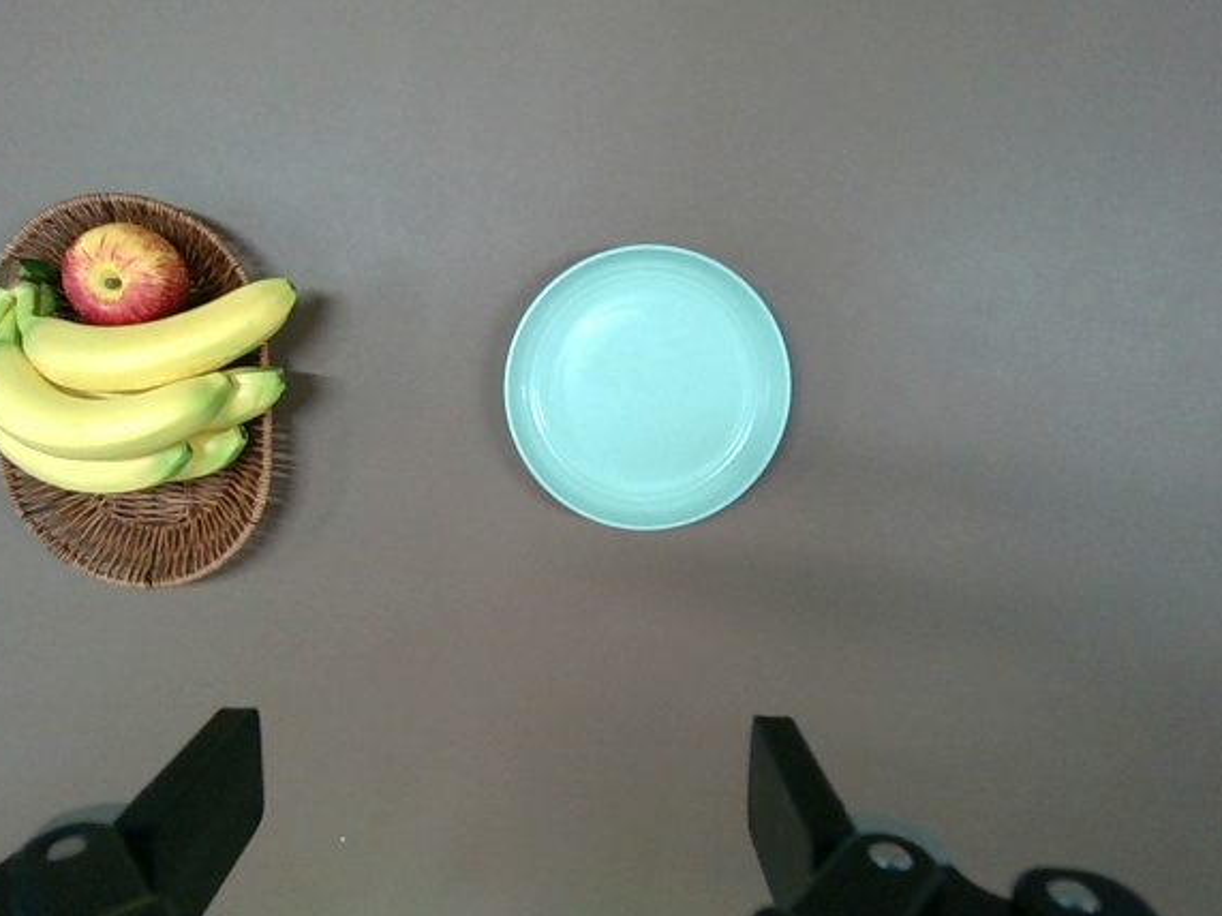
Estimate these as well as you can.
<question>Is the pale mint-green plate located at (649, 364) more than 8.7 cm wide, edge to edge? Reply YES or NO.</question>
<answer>YES</answer>
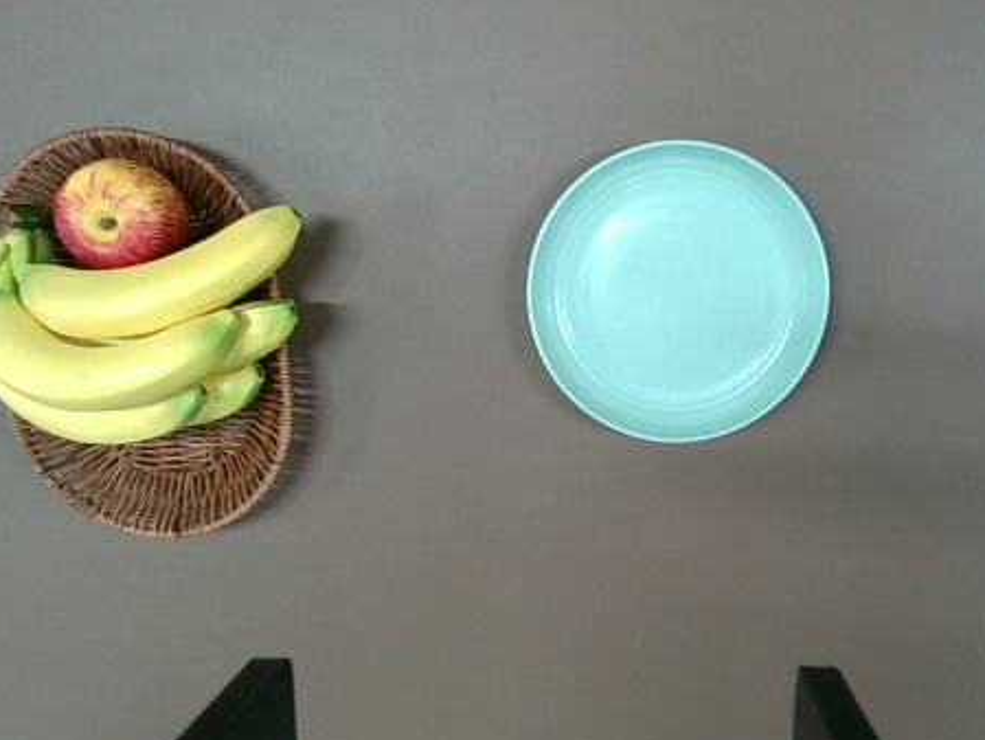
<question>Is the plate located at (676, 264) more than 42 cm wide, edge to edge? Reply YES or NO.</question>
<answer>NO</answer>
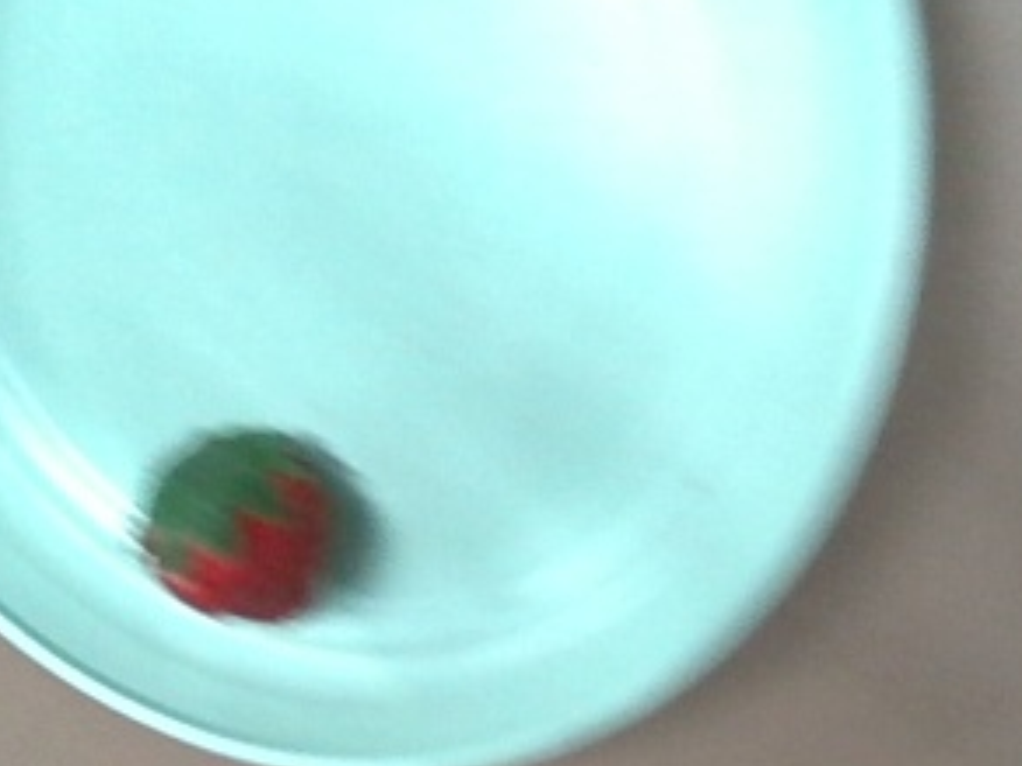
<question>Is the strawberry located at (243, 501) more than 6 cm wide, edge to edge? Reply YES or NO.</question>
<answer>NO</answer>
